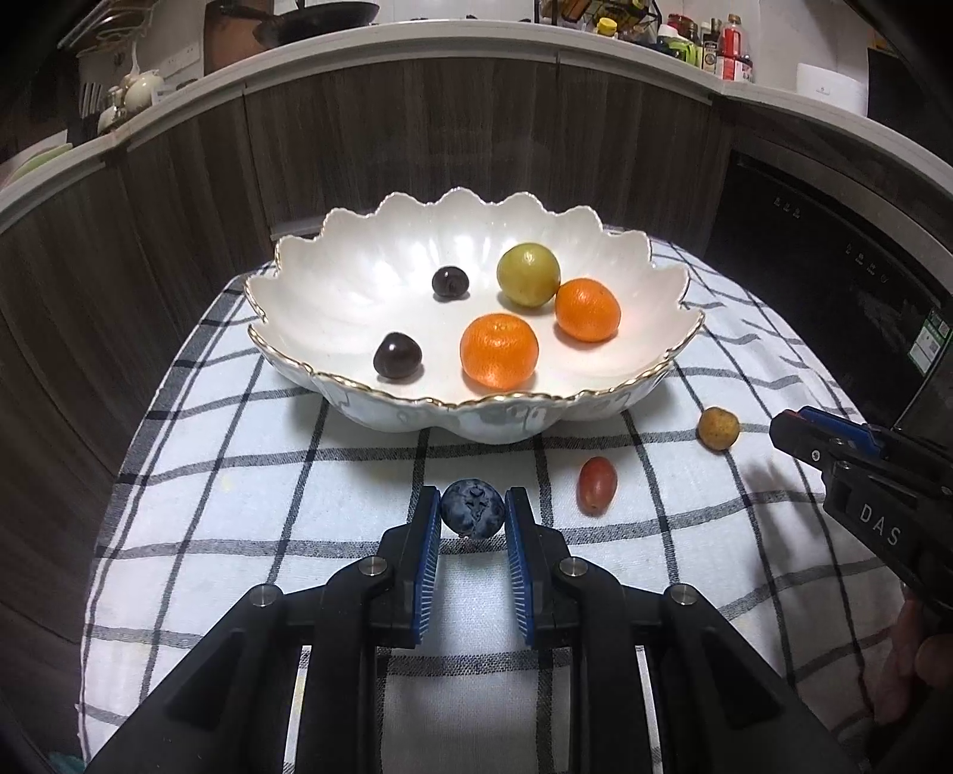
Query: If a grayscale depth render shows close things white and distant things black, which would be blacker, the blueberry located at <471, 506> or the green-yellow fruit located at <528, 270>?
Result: The green-yellow fruit
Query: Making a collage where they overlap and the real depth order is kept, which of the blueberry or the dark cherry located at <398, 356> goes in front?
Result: The blueberry
